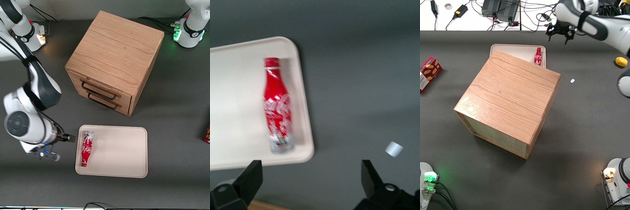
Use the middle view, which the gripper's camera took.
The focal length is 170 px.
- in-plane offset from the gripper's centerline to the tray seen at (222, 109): left by 8.2 inches, up by 0.7 inches
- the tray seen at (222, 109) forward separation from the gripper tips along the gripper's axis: 8.6 inches
